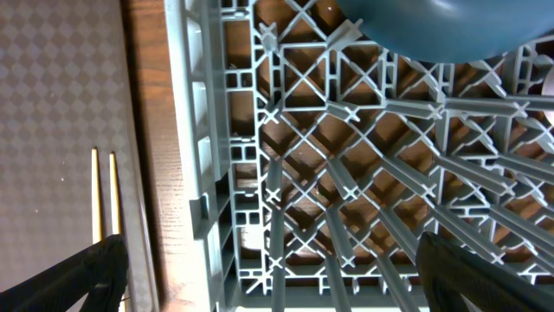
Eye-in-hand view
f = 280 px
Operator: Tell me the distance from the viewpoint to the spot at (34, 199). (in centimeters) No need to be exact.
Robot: 30
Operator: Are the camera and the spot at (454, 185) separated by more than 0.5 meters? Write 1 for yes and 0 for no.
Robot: 0
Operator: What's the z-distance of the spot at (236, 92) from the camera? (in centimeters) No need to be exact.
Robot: 27
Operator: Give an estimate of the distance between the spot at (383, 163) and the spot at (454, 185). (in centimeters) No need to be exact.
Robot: 8
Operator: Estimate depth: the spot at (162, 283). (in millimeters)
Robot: 317
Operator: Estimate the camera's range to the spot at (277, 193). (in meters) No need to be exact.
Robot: 0.20
